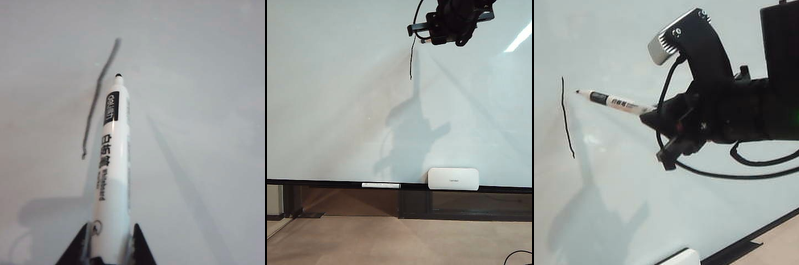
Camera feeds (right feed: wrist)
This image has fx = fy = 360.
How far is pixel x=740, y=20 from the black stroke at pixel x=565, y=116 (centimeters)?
Roughly 35.4 cm in a straight line.

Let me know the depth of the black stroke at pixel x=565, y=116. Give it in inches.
About 20.0 in.

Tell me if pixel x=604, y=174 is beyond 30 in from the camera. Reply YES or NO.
NO

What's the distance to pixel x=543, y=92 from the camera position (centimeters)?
Roughly 48.4 cm from the viewpoint.

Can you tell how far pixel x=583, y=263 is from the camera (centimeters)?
About 56.2 cm from the camera.

